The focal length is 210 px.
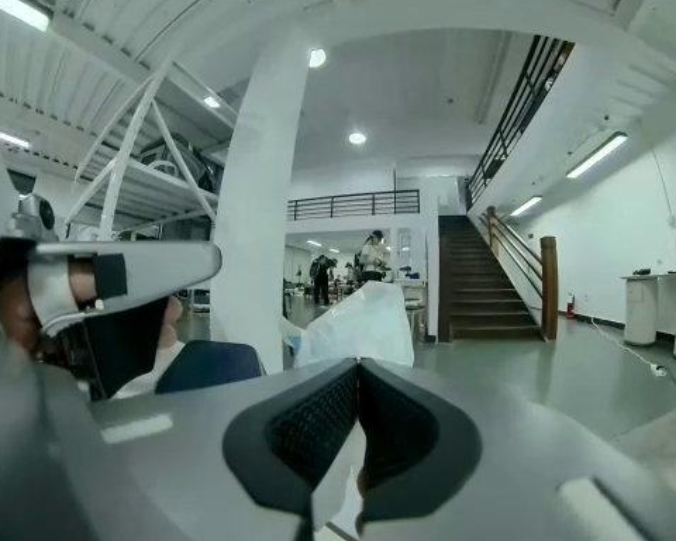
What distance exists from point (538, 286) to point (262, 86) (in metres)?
3.366

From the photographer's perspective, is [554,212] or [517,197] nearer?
[554,212]

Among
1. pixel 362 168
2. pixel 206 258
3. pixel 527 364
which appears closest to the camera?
pixel 206 258

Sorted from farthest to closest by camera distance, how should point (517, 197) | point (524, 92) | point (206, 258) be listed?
point (517, 197) > point (524, 92) > point (206, 258)

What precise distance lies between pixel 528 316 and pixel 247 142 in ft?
10.761

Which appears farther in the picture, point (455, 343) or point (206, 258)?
point (455, 343)

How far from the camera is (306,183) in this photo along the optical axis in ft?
21.390

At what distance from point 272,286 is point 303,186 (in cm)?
632.8

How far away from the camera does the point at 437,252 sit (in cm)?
229.2

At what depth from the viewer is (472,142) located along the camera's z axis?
423.2cm

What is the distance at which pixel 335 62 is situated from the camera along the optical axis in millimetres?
3059

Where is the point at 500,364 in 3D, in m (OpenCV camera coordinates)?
(1.361, 0.832, 1.440)

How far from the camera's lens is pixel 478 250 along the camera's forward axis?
333.6cm

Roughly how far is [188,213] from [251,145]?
25.28 inches

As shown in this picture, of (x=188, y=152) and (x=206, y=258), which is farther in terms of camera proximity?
(x=188, y=152)

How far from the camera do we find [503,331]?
202.0 cm

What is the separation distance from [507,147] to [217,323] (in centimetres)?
431.9

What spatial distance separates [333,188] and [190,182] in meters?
5.940

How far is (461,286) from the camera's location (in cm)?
280.3

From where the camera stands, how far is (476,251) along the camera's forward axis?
3.312m

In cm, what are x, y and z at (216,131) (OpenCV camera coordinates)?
(-69.0, -74.4, 96.5)

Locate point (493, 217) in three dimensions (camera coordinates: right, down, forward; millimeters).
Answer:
(2946, -984, 3334)

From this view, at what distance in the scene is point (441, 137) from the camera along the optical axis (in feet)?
14.637
